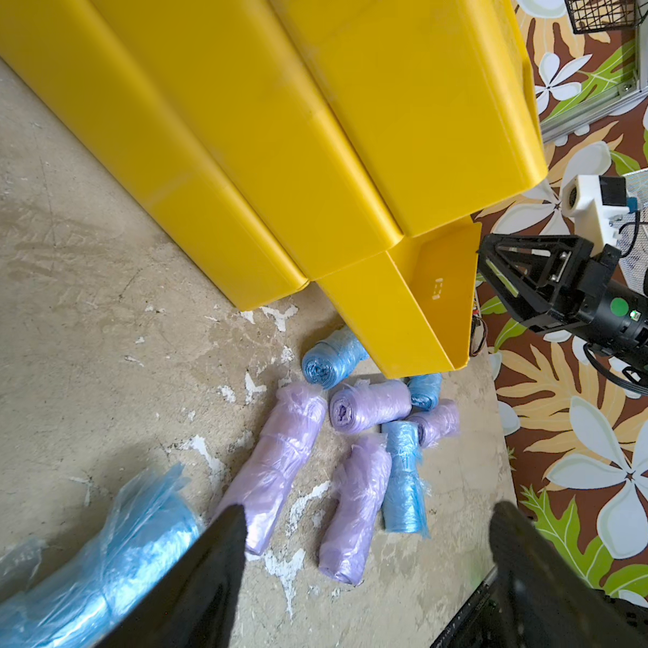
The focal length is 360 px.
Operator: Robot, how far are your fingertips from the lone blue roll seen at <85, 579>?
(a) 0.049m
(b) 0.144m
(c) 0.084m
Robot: (b)
